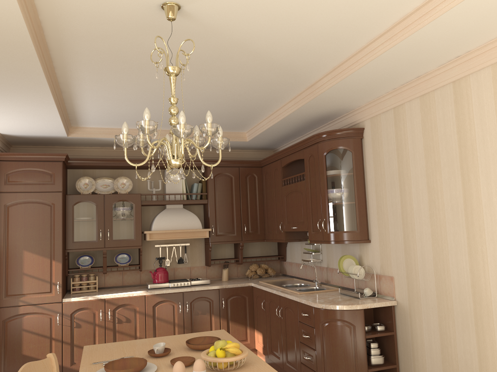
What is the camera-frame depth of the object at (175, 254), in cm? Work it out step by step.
Edges: (173, 246), (177, 263)
True size across the view ~ 22.1 cm
Size in the image = sqrt((177 - 173)**2 + (263 - 246)**2) = 17 px
Focal length ~ 430 px
Depth = focal length * true size / size in the image = 430 * 22.1 / 17 = 559.0 cm
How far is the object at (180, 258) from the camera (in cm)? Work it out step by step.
Edges: (180, 245), (178, 264)
True size across the view ~ 22.6 cm
Size in the image = sqrt((180 - 178)**2 + (264 - 245)**2) = 19 px
Depth = focal length * true size / size in the image = 430 * 22.6 / 19 = 511.5 cm
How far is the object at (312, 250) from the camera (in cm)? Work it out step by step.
Edges: (303, 249), (319, 252)
True size across the view ~ 17.9 cm
Size in the image = sqrt((319 - 303)**2 + (252 - 249)**2) = 16 px
Depth = focal length * true size / size in the image = 430 * 17.9 / 16 = 481.1 cm
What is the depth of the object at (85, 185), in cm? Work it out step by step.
Edges: (75, 185), (95, 185)
True size across the view ~ 22.6 cm
Size in the image = 95 - 75 = 20 px
Depth = focal length * true size / size in the image = 430 * 22.6 / 20 = 485.9 cm
